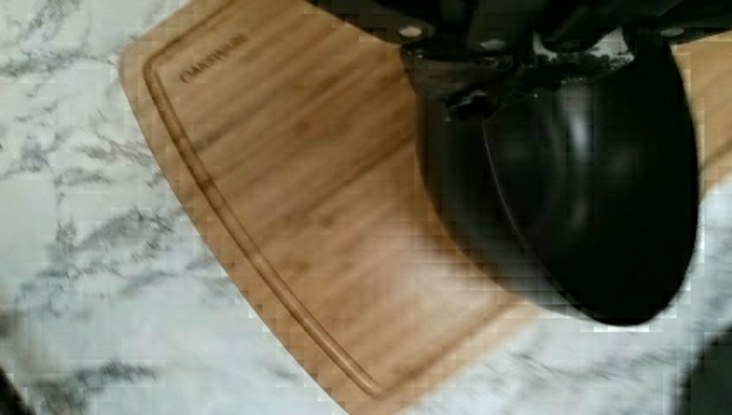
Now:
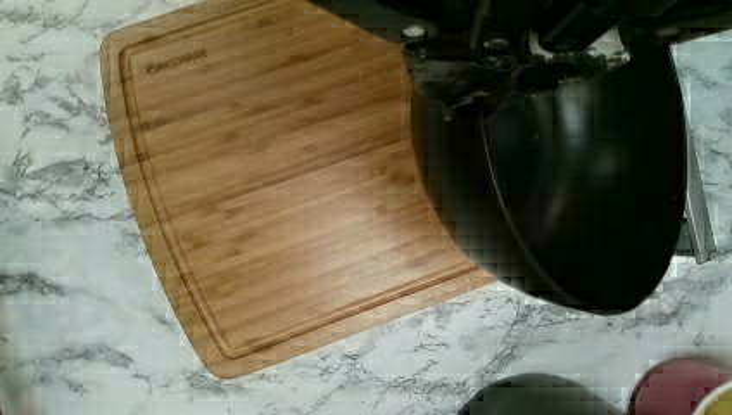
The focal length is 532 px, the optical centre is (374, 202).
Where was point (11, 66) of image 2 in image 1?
[24, 127]
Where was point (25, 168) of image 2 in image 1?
[71, 240]
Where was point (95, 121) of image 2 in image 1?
[137, 161]
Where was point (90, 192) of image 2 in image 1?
[154, 246]
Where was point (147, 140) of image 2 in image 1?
[205, 163]
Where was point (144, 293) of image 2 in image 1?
[251, 347]
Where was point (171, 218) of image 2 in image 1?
[260, 247]
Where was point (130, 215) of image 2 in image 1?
[210, 259]
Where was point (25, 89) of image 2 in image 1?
[46, 148]
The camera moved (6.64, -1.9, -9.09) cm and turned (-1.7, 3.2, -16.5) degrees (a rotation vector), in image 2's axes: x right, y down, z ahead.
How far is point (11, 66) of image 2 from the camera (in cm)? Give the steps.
Same point in image 1: (24, 127)
Lens distortion: small
With the camera's turn undone = (24, 127) rotated by (1.7, -3.2, 16.5) degrees = (18, 2)
Disparity in y = 2 - 66 = -64 px
Pixels from centre = 2 - 202 = -200 px
Depth = (focal length · move down - pixels from centre · move ahead) / disparity = (532 · (-1.9) - (-200) · (-9.09)) / (-64) = (-1010.8 - 1818) / (-64) = -2828.8 / (-64) = 44.2 cm
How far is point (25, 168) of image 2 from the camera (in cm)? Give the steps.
Same point in image 1: (71, 240)
Lens distortion: small
With the camera's turn undone = (71, 240) rotated by (1.7, -3.2, 16.5) degrees = (34, 130)
Disparity in y = 130 - 168 = -38 px
Pixels from centre = 130 - 202 = -72 px
Depth = (focal length · move down - pixels from centre · move ahead) / disparity = (532 · (-1.9) - (-72) · (-9.09)) / (-38) = (-1010.8 - 654.48) / (-38) = -1665.28 / (-38) = 43.8 cm
